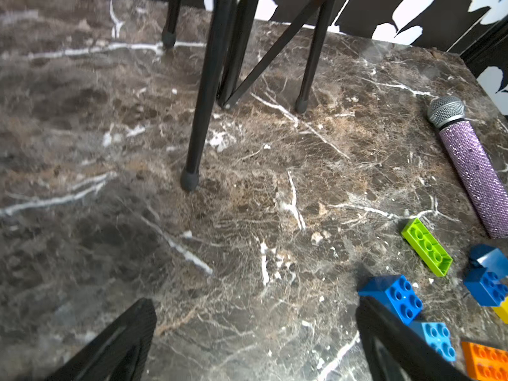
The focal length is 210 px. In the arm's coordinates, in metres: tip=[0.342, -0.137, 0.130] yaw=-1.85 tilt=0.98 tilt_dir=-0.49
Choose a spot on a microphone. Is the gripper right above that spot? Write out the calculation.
Microphone: pixel (477, 175)
Going straight down, the gripper lands at: (215, 304)
Offset right in the picture ~ 0.397 m
Offset up in the picture ~ 0.167 m
Picture right, in the arm's axes = (cos(yaw), sin(yaw)) = (cos(-1.85), sin(-1.85)) = (-0.276, -0.961)
Picture up, in the arm's axes = (-sin(yaw), cos(yaw)) = (0.961, -0.276)
Move = offset right * picture right + offset up * picture up = 0.397 * (-0.276, -0.961) + 0.167 * (0.961, -0.276) = (0.051, -0.428) m
New position = tip + move = (0.342, -0.137) + (0.051, -0.428) = (0.393, -0.565) m
Length of the move = sqrt(0.051**2 + (-0.428)**2) = 0.431 m
Lined up (within 0.02 m)? 0.431 >= 0.02, so no
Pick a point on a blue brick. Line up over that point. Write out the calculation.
Blue brick: pixel (394, 293)
Going straight down, the gripper lands at: (215, 304)
Offset right in the picture ~ 0.161 m
Offset up in the picture ~ 0.008 m
Picture right, in the arm's axes = (cos(yaw), sin(yaw)) = (cos(-1.85), sin(-1.85)) = (-0.276, -0.961)
Picture up, in the arm's axes = (-sin(yaw), cos(yaw)) = (0.961, -0.276)
Move = offset right * picture right + offset up * picture up = 0.161 * (-0.276, -0.961) + 0.008 * (0.961, -0.276) = (-0.037, -0.157) m
New position = tip + move = (0.342, -0.137) + (-0.037, -0.157) = (0.305, -0.294) m
Length of the move = sqrt((-0.037)**2 + (-0.157)**2) = 0.161 m
Lined up already (within 0.02 m)? 0.161 >= 0.02, so no
